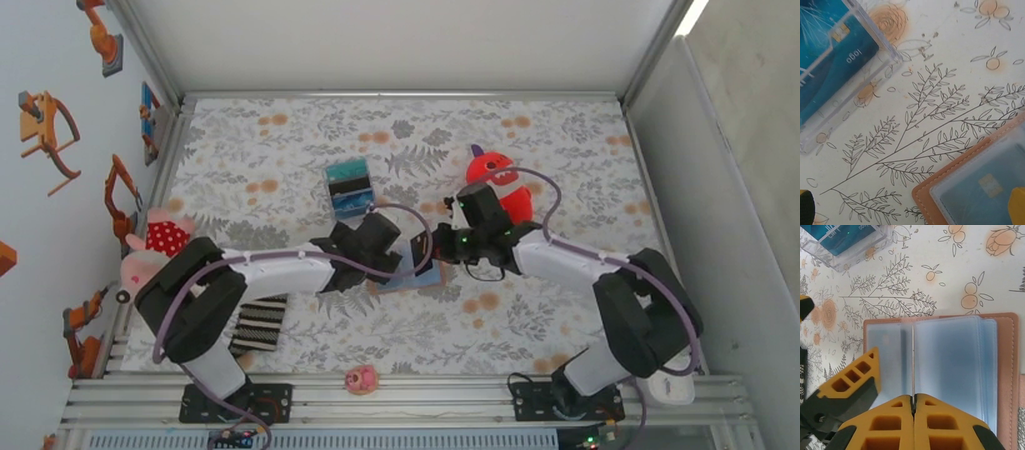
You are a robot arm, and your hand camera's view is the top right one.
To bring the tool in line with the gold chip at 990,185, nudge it right.
